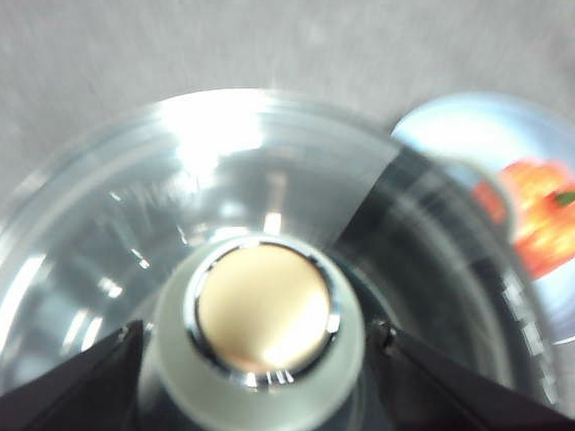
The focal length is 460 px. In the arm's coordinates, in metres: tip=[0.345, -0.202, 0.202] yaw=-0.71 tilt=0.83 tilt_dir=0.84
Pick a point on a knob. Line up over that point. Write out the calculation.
Knob: pixel (265, 321)
Going straight down, the gripper lands at: (256, 333)
Gap right in the picture ≈ 0.002 m
Gap up in the picture ≈ 0.003 m
Picture right, in the arm's axes = (cos(yaw), sin(yaw)) = (cos(-0.71), sin(-0.71)) = (0.758, -0.652)
Picture up, in the arm's axes = (-sin(yaw), cos(yaw)) = (0.652, 0.758)
Move = gap right × picture right + gap up × picture up = 0.002 × (0.758, -0.652) + 0.003 × (0.652, 0.758) = (0.003, 0.001) m
New position = tip + move = (0.345, -0.202) + (0.003, 0.001) = (0.348, -0.201) m
Length of the move = √(0.003² + 0.001²) = 0.003 m
Lined up before moving (within 0.02 m)? 0.003 < 0.02, so yes
